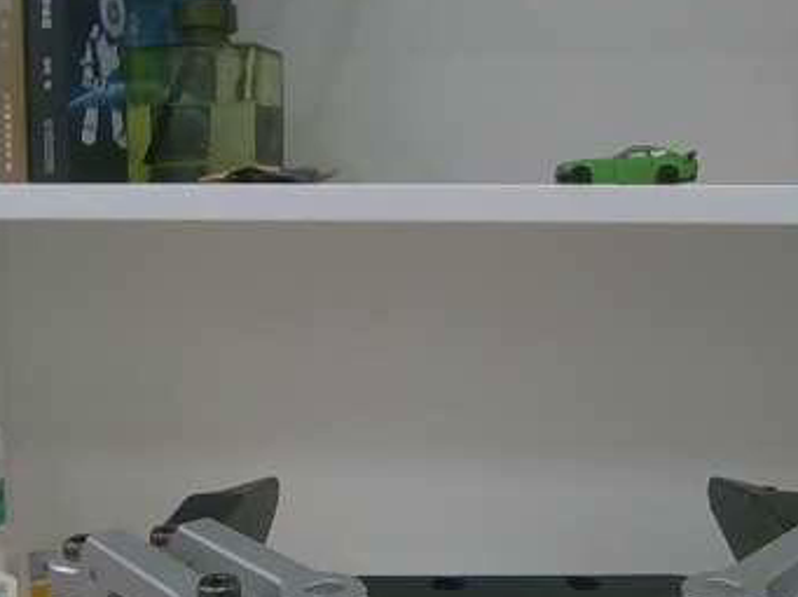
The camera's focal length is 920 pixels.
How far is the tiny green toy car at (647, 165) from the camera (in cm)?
52.7
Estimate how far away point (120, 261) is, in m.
0.723
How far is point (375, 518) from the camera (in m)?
0.718
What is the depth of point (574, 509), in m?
0.700
